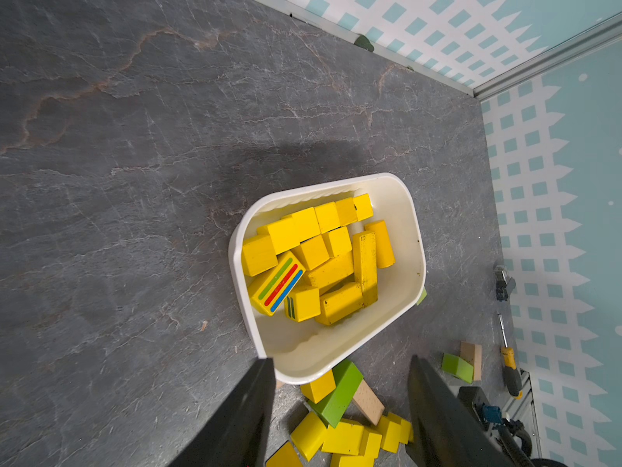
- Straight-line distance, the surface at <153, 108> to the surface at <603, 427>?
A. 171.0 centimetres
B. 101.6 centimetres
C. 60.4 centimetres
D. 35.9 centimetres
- B
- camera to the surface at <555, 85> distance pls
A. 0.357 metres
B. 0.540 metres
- B
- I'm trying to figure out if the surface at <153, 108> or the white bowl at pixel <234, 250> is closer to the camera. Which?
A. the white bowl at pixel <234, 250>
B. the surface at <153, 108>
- A
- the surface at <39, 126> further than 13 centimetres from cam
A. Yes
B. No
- A
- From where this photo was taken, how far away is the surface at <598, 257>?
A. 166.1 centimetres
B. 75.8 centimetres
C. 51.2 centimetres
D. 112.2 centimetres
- C
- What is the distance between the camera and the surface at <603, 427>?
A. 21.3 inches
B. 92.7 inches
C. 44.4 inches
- A
